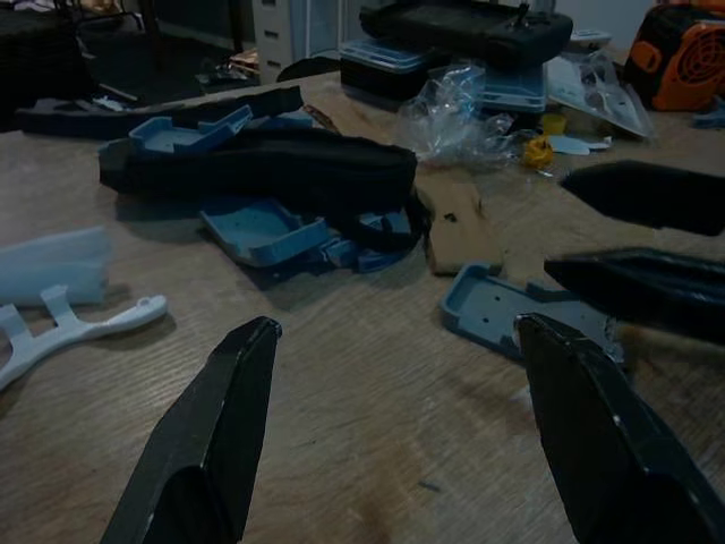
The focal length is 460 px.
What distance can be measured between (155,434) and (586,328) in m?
0.23

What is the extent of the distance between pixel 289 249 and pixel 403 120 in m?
0.18

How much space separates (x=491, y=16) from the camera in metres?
0.45

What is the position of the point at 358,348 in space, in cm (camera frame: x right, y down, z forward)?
(-0.3, 4.1, 23.1)

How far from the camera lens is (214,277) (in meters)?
0.27

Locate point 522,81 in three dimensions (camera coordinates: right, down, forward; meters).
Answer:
(0.141, -0.166, 0.404)

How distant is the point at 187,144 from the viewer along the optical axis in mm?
320

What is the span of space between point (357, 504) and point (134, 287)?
0.584 feet

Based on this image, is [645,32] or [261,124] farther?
[645,32]

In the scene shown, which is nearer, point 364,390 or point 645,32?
point 364,390

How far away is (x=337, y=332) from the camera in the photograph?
0.24 meters

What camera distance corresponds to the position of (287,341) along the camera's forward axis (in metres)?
0.23

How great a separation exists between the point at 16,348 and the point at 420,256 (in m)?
0.22

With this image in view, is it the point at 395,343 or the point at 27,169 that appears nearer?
the point at 395,343

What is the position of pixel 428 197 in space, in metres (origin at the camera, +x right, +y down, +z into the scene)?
(0.046, -0.050, 0.327)

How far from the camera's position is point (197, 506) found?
66 millimetres

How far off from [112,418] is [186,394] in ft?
0.49

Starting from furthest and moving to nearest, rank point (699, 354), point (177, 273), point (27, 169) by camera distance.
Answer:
point (27, 169) → point (177, 273) → point (699, 354)

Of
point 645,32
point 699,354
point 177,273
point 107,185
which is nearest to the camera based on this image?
point 699,354

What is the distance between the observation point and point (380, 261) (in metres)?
0.28

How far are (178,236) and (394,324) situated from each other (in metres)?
0.16

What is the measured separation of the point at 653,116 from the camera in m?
0.49

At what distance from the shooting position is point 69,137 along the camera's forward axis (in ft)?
1.35
